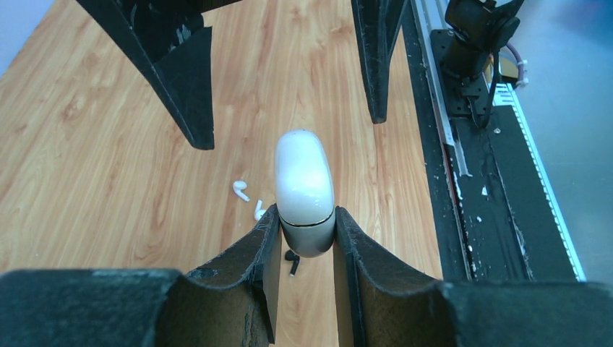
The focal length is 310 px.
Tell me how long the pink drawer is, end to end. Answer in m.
pink drawer not visible
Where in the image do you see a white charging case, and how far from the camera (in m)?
x=303, y=181, 0.112 m
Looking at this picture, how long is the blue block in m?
not in the image
